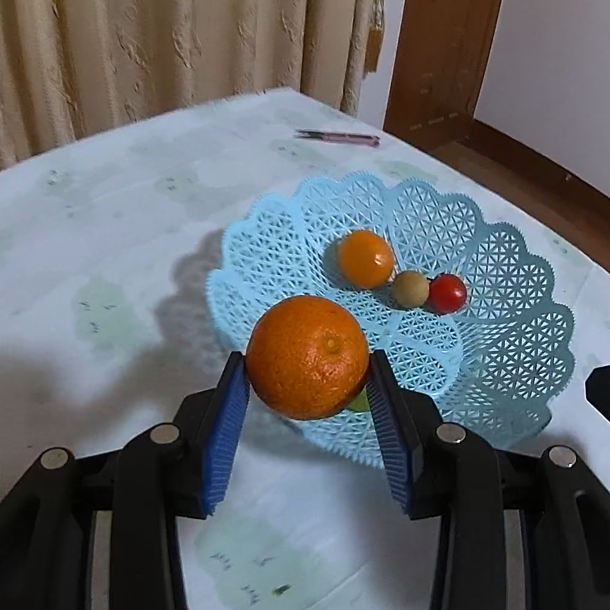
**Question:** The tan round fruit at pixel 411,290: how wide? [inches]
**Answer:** 1.0 in

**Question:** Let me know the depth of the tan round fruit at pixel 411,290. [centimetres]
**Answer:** 24.0 cm

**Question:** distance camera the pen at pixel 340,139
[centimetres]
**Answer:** 43.8 cm

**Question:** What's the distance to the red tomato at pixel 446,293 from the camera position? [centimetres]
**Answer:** 24.1 cm

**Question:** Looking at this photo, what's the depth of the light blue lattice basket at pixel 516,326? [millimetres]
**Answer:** 218 mm

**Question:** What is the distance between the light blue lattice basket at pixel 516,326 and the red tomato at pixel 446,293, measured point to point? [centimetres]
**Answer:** 5.3 cm

